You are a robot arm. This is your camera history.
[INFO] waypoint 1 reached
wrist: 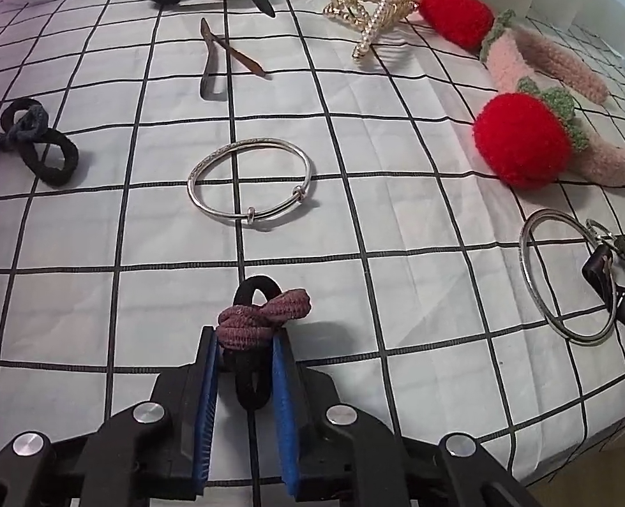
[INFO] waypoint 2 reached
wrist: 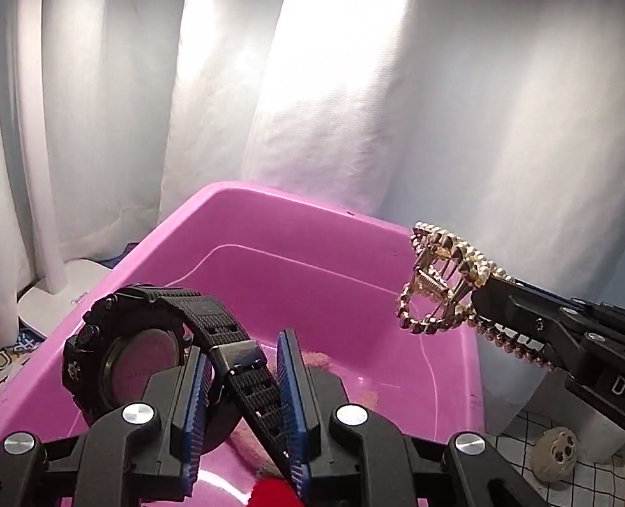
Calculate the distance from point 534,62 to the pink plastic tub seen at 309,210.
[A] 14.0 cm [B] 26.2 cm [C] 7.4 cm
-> [B]
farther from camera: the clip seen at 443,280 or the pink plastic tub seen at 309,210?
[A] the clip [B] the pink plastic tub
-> [B]
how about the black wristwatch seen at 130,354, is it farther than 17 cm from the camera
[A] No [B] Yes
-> [A]
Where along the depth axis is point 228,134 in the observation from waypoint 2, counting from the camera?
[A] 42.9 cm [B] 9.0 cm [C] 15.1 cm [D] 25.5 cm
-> [A]
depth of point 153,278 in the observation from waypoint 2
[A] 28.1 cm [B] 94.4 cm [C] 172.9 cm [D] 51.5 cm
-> [A]
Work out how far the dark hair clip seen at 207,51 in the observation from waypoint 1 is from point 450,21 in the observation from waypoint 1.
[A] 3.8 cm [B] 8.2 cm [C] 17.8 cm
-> [C]
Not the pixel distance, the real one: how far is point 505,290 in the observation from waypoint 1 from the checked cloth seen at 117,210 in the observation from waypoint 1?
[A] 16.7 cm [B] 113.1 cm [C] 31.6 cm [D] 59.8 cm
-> [A]
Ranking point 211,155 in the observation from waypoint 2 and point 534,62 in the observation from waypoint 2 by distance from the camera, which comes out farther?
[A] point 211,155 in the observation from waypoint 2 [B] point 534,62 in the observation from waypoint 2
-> [A]
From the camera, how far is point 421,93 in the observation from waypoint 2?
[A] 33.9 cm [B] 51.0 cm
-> [A]
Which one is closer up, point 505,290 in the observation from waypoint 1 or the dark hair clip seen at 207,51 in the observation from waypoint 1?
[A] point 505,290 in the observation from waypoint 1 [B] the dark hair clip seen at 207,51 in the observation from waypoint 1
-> [A]
